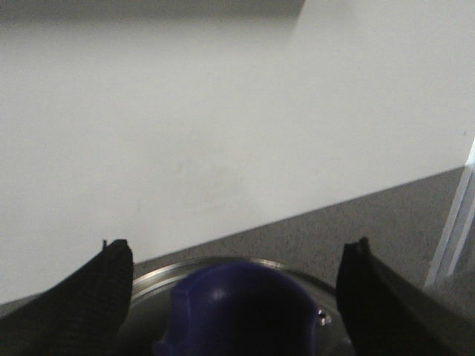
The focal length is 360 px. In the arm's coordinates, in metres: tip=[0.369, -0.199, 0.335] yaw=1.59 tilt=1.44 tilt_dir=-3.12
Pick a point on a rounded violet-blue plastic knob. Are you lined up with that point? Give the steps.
Rounded violet-blue plastic knob: pixel (234, 308)
Where the gripper would land if lowered vertically: (233, 343)
Gap right in the image ≈ 0.001 m
Gap up in the image ≈ 0.013 m
Image right, in the arm's axes = (cos(yaw), sin(yaw)) = (cos(1.59), sin(1.59)) = (-0.019, 1.000)
Image up, in the arm's axes = (-sin(yaw), cos(yaw)) = (-1.000, -0.019)
Move = gap right × image right + gap up × image up = 0.001 × (-0.019, 1.000) + 0.013 × (-1.000, -0.019) = (-0.013, 0.001) m
New position = tip + move = (0.369, -0.199) + (-0.013, 0.001) = (0.356, -0.198) m
Distance to move = √((-0.013)² + 0.001²) = 0.013 m
Lined up (within 0.02 m)? 0.013 < 0.02, so yes
